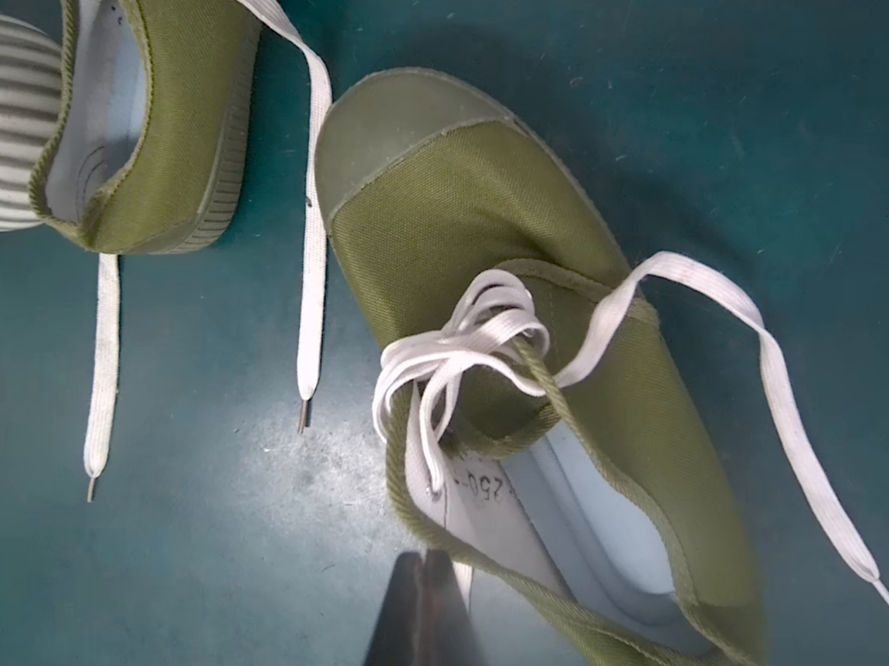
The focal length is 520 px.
Question: With a tolerance of 4.4cm, is the gripper pointed at the insole @ x=601, y=539? Answer yes or no.
Answer: No.

Question: Going 10cm along the direction the fingers point: short of the insole @ x=601, y=539 still? Answer yes or no.
Answer: No.

